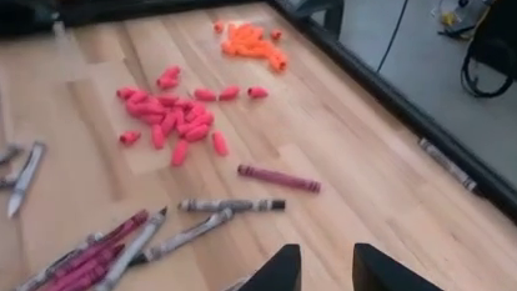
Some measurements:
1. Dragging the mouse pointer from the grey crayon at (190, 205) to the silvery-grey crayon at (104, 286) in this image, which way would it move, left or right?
Left.
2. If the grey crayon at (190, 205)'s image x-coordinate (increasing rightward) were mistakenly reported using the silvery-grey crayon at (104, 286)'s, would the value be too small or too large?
Too small.
